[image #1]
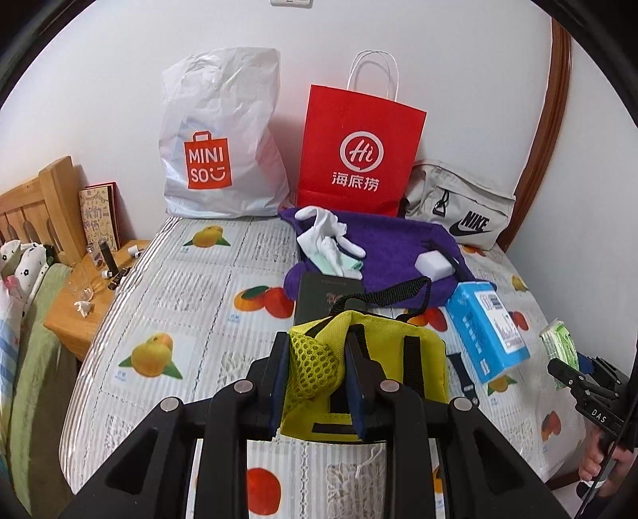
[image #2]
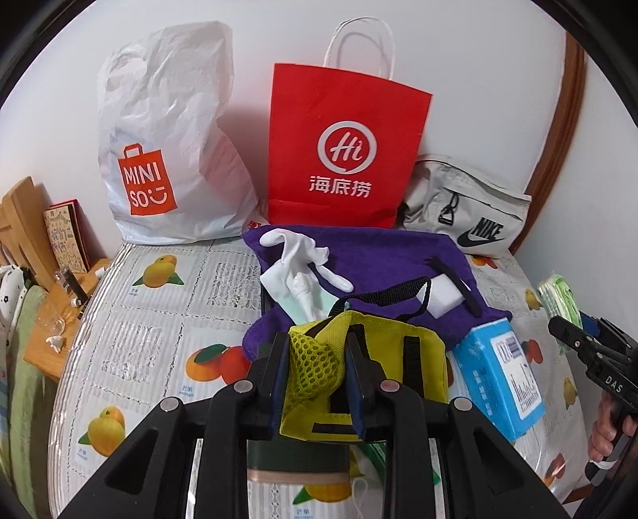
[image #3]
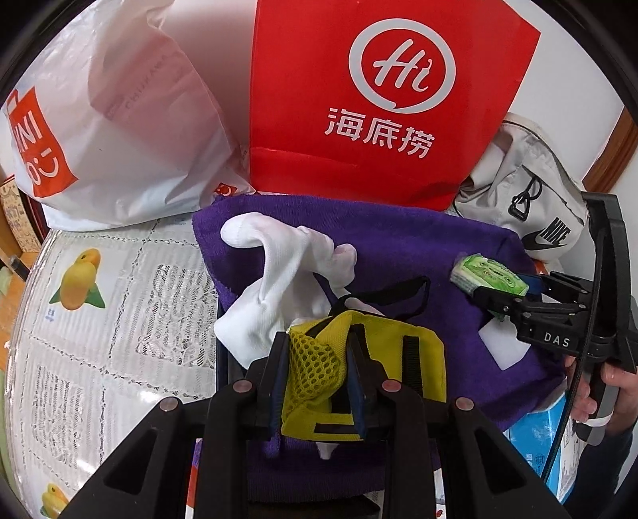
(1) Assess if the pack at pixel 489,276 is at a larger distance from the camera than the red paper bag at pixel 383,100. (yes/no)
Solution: yes
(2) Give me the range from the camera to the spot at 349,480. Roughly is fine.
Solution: 102 mm
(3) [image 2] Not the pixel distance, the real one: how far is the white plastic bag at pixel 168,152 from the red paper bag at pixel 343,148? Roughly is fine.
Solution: 238 mm
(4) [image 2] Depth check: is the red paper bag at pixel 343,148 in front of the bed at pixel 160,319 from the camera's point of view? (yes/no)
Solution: no
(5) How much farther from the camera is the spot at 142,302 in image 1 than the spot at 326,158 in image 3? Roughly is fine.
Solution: 85 mm
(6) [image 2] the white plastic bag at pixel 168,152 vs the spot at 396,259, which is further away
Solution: the spot at 396,259
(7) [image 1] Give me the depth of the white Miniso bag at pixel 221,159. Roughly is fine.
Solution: 344 mm
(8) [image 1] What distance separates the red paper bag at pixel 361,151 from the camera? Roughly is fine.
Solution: 423 mm
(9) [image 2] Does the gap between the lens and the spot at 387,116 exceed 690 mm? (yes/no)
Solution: no
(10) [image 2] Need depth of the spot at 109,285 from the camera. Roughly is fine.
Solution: 279 mm
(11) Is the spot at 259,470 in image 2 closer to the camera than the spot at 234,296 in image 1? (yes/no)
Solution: yes
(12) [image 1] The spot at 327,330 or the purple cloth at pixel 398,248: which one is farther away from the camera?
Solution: the purple cloth at pixel 398,248
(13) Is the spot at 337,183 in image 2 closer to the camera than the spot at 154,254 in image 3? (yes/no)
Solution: no
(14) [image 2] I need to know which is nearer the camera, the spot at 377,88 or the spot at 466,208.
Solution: the spot at 377,88
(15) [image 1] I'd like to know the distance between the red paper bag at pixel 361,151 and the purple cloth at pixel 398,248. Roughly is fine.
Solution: 207 mm
